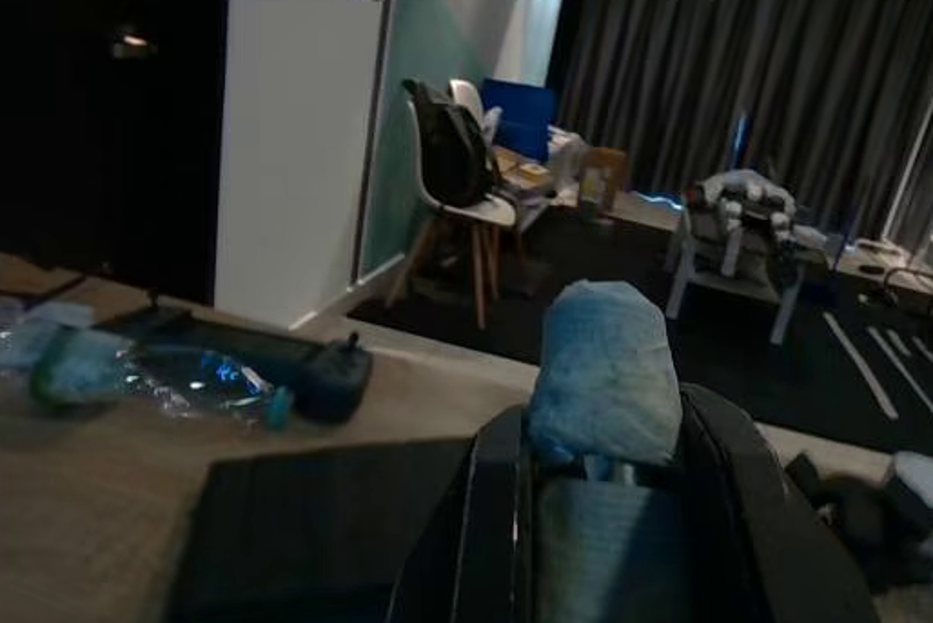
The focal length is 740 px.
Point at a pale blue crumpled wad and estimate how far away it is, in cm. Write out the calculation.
Pixel: (598, 376)
Edges: (540, 369), (680, 393)
Span in the image = √((680 − 540)² + (393 − 369)²) = 142 px
Actual span ≈ 1.9 cm
Distance from the camera = focal length × actual span ÷ span in the image = 740 × 1.9 ÷ 142 = 9.9 cm
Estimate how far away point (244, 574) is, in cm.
34.4
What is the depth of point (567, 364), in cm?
9.9
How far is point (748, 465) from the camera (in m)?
0.083
